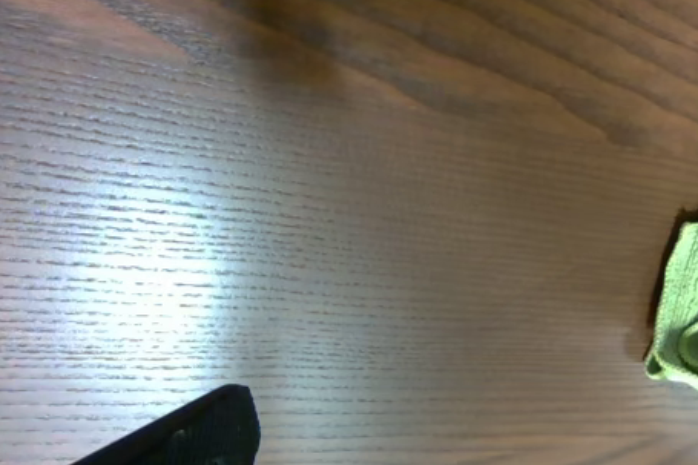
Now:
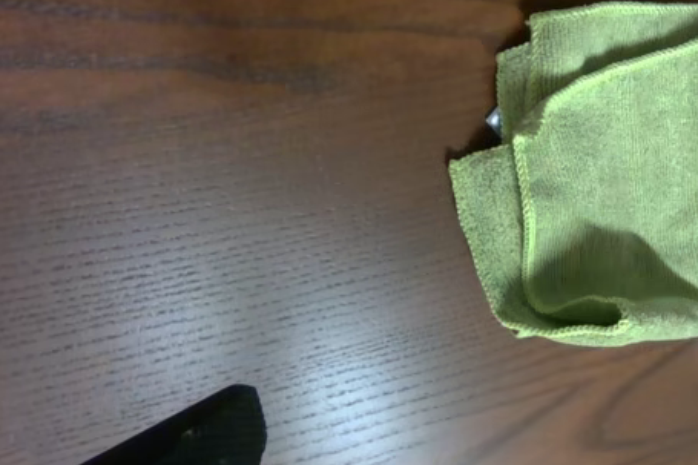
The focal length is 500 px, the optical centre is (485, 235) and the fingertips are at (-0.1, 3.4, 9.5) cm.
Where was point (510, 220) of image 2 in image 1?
out of view
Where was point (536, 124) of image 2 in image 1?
out of view
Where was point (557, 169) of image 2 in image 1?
out of view
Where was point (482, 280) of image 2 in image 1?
[658, 322]
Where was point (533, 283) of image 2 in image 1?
[691, 339]
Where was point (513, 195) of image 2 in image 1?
out of view
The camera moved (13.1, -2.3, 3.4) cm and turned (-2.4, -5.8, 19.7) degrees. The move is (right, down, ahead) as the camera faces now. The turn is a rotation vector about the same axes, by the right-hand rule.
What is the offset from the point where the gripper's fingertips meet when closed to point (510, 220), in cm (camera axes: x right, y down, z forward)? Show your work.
Same point in image 1: out of view, so can't triangulate
Estimated depth ≈ 21.5 cm
Right of the camera = (x - centre x) * depth / focal length = (510 - 485) * 21.5 / 500 = 1.1 cm
Down from the camera = (y - centre y) * depth / focal length = (220 - 235) * 21.5 / 500 = -0.6 cm
From the fingertips = (right, down, depth) - fingertips = (1.1, -0.6, 21.5) - (-0.1, 3.4, 9.5) = (1.2, -4.0, 12.0) cm
Is that point where the fingertips would close? no
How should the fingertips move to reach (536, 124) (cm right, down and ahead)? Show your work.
Same point in image 1: out of view, so can't triangulate
Estimated depth ≈ 18.6 cm
Right of the camera = (x - centre x) * depth / focal length = (536 - 485) * 18.6 / 500 = 1.9 cm
Down from the camera = (y - centre y) * depth / focal length = (124 - 235) * 18.6 / 500 = -4.1 cm
From the fingertips = (right, down, depth) - fingertips = (1.9, -4.1, 18.6) - (-0.1, 3.4, 9.5) = (2.0, -7.5, 9.1) cm
Is that point where the fingertips would close? no
